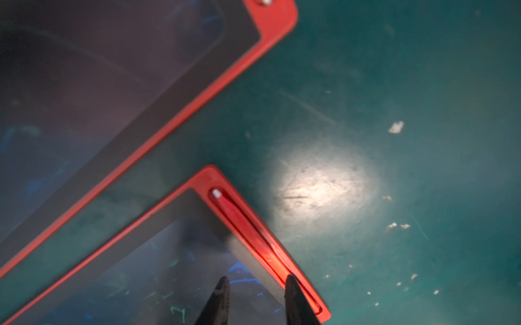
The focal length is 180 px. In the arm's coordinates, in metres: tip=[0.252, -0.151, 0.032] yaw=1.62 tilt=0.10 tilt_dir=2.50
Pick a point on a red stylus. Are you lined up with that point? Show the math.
Red stylus: at (245, 225)
Going straight down, the gripper lands at: (255, 254)
Error right in the picture ≈ -0.006 m
Error up in the picture ≈ 0.020 m
Picture right, in the arm's axes = (cos(yaw), sin(yaw)) = (cos(1.62), sin(1.62)) = (-0.049, 0.999)
Picture up, in the arm's axes = (-sin(yaw), cos(yaw)) = (-0.999, -0.049)
Move = error right × picture right + error up × picture up = -0.006 × (-0.049, 0.999) + 0.020 × (-0.999, -0.049) = (-0.020, -0.007) m
Target = tip + move = (0.252, -0.151) + (-0.020, -0.007) = (0.232, -0.158) m
Length of the move = √((-0.020)² + (-0.007)²) = 0.021 m
Lined up (within 0.02 m)? 0.021 ≥ 0.02, so no
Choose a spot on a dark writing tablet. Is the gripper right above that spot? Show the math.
Dark writing tablet: at (135, 276)
Going straight down, the gripper lands at: (255, 254)
Error right in the picture ≈ -0.074 m
Error up in the picture ≈ -0.011 m
Picture right, in the arm's axes = (cos(yaw), sin(yaw)) = (cos(1.62), sin(1.62)) = (-0.049, 0.999)
Picture up, in the arm's axes = (-sin(yaw), cos(yaw)) = (-0.999, -0.049)
Move = error right × picture right + error up × picture up = -0.074 × (-0.049, 0.999) + (-0.011) × (-0.999, -0.049) = (0.015, -0.073) m
Target = tip + move = (0.252, -0.151) + (0.015, -0.073) = (0.267, -0.224) m
Length of the move = √(0.015² + (-0.073)²) = 0.075 m
Lined up (within 0.02 m)? 0.075 ≥ 0.02, so no
